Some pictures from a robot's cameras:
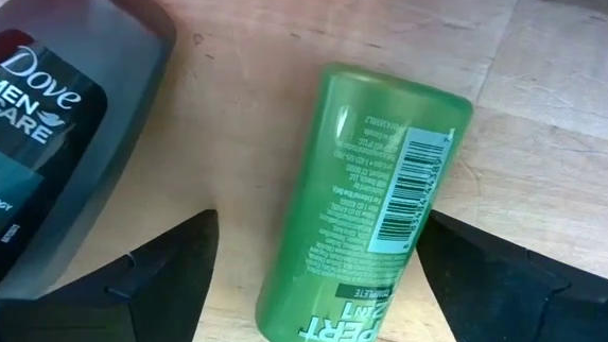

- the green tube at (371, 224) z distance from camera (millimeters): 82
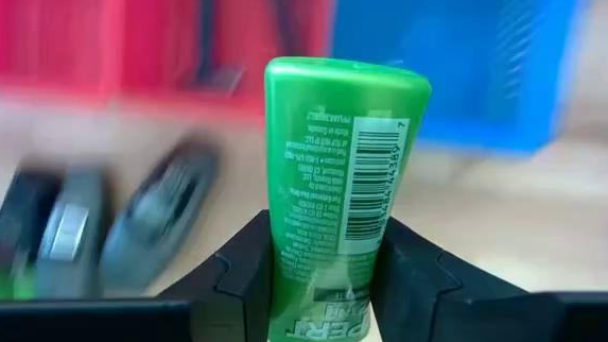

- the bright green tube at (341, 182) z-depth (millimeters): 70
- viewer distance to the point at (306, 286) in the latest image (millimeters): 80
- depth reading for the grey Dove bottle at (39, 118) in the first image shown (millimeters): 70
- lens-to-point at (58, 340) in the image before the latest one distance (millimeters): 41
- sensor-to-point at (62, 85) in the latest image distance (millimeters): 244
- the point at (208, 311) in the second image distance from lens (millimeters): 42
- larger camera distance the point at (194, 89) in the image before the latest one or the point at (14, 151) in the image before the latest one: point at (194, 89) in the image before the latest one
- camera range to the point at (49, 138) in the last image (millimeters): 255
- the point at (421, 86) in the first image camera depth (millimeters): 77
